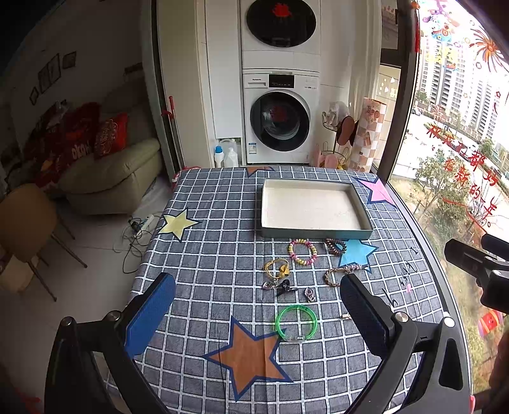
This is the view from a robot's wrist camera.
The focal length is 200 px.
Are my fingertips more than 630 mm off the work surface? no
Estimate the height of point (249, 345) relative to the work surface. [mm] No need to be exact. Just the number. 0
